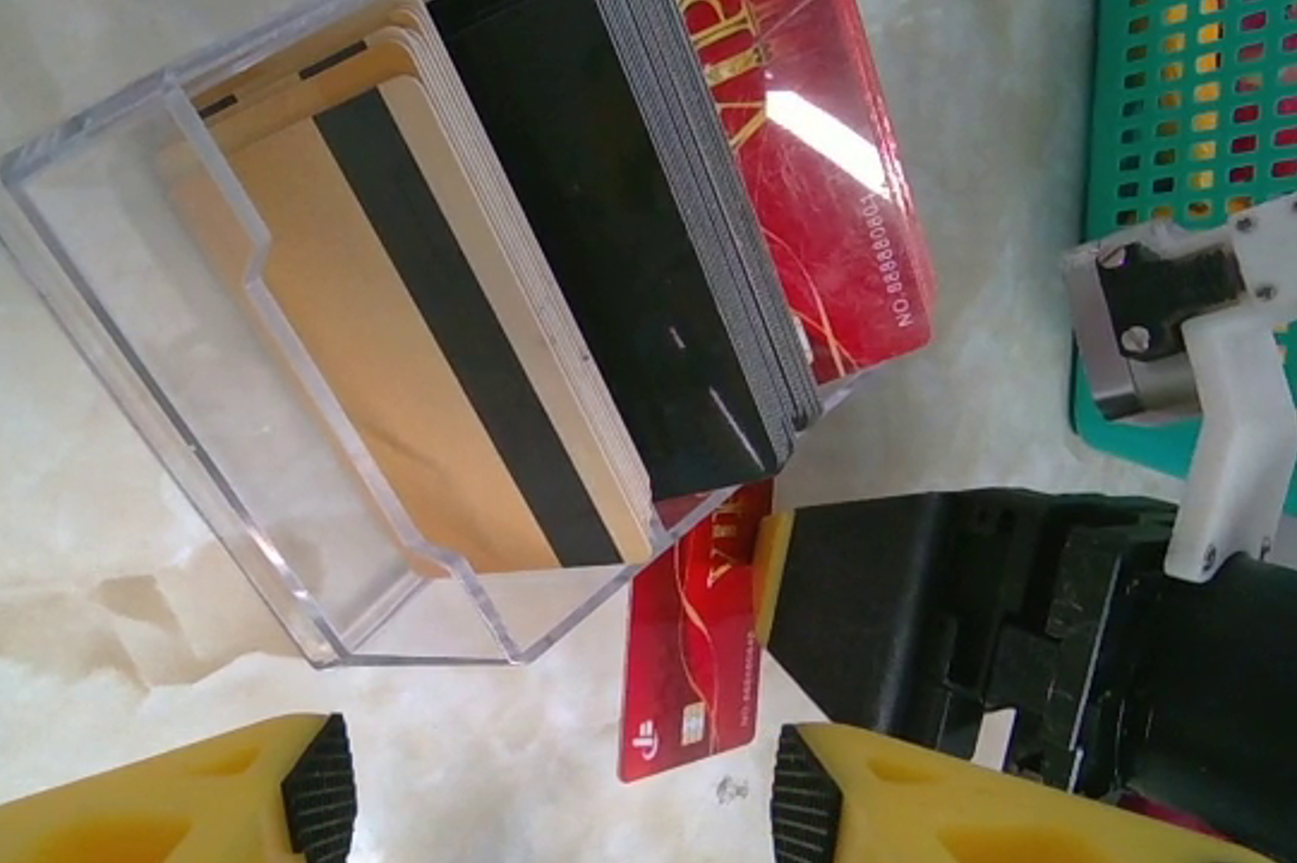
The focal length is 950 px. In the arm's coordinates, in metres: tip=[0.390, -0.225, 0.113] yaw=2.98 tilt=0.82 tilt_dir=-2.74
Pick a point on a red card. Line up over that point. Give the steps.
Red card: pixel (694, 650)
Where the gripper would land: (196, 590)
Error right in the picture ~ 0.131 m
Error up in the picture ~ -0.035 m
Picture right, in the arm's axes = (cos(yaw), sin(yaw)) = (cos(2.98), sin(2.98)) = (-0.987, 0.161)
Picture up, in the arm's axes = (-sin(yaw), cos(yaw)) = (-0.161, -0.987)
Move = error right * picture right + error up * picture up = 0.131 * (-0.987, 0.161) + (-0.035) * (-0.161, -0.987) = (-0.124, 0.056) m
Goal = tip + move = (0.390, -0.225) + (-0.124, 0.056) = (0.266, -0.169) m
Length of the move = sqrt((-0.124)**2 + 0.056**2) = 0.136 m
Already lined up (within 0.02 m)? 0.136 >= 0.02, so no
